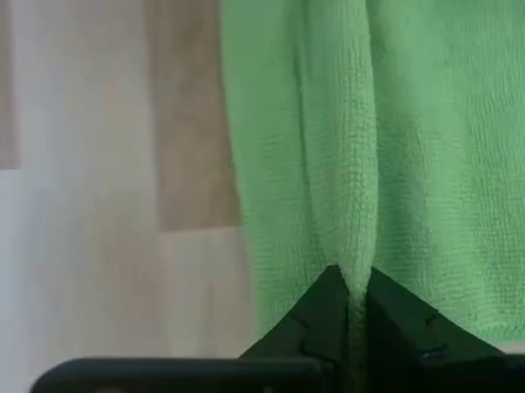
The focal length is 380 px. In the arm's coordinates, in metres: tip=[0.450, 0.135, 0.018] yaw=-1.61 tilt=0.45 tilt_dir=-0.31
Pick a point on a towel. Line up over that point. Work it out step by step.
Towel: pixel (347, 254)
Spot straight below the gripper: (348, 278)
Error right in the picture ≈ -0.003 m
Error up in the picture ≈ 0.008 m
Picture right, in the arm's axes = (cos(yaw), sin(yaw)) = (cos(-1.61), sin(-1.61)) = (-0.039, -0.999)
Picture up, in the arm's axes = (-sin(yaw), cos(yaw)) = (0.999, -0.039)
Move = error right × picture right + error up × picture up = -0.003 × (-0.039, -0.999) + 0.008 × (0.999, -0.039) = (0.008, 0.003) m
Goal = tip + move = (0.450, 0.135) + (0.008, 0.003) = (0.458, 0.138) m
Length of the move = √(0.008² + 0.003²) = 0.009 m
Already lined up (within 0.02 m)? 0.009 < 0.02, so yes
